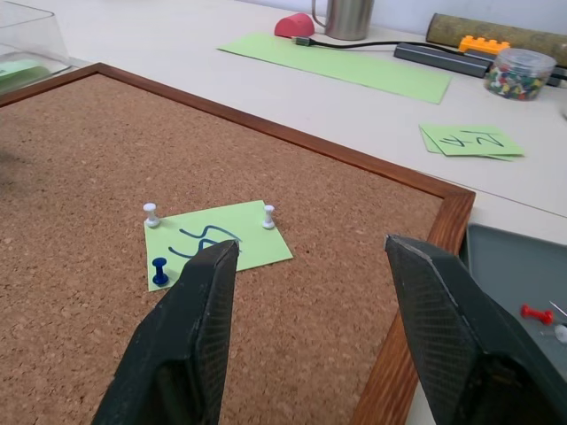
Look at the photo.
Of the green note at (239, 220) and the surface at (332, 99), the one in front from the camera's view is the green note at (239, 220).
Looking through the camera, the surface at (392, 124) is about 13 inches away.
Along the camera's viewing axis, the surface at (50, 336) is 6 inches out.
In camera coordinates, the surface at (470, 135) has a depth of 13 inches.
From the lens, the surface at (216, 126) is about 12 inches away.
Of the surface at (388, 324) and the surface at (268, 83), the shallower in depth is the surface at (388, 324).
